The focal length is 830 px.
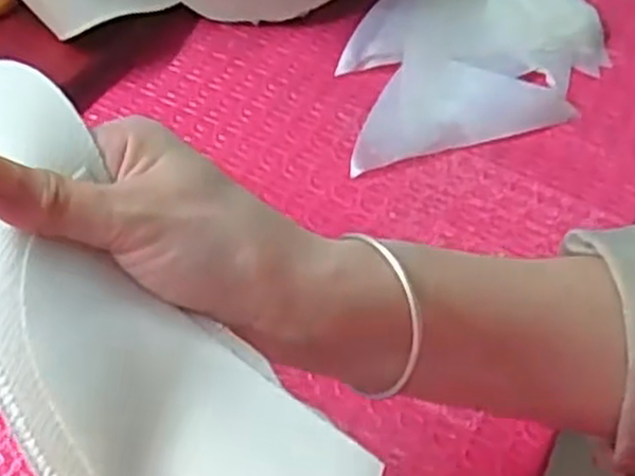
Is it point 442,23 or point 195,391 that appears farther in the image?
point 442,23

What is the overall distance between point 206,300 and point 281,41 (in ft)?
1.14

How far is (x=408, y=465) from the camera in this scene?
0.37 meters

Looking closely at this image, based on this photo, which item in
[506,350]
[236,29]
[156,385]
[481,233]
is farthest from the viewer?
[236,29]

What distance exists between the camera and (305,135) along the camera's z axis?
505 millimetres

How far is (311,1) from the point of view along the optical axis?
0.56m

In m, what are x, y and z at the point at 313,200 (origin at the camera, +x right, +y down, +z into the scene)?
(-0.003, -0.021, 0.469)

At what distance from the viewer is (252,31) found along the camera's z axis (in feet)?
1.87

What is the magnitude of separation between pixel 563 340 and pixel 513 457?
0.311ft

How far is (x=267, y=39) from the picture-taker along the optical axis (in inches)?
22.42

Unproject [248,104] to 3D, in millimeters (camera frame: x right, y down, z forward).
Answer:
(-44, -84, 523)

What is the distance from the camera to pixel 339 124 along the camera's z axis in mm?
511

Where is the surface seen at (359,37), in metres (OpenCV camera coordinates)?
(0.026, -0.127, 0.538)

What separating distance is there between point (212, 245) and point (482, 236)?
0.25m

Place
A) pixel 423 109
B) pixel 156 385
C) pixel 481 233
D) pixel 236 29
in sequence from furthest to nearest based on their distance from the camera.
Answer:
pixel 236 29
pixel 423 109
pixel 481 233
pixel 156 385

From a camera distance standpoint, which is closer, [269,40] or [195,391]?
[195,391]

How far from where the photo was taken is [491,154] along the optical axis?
495 mm

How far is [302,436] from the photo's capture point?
0.801 feet

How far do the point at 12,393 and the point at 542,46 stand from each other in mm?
422

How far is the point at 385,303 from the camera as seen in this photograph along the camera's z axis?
27.2 cm

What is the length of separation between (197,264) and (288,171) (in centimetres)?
24.5

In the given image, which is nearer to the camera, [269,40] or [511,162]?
[511,162]

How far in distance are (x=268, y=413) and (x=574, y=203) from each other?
285 mm
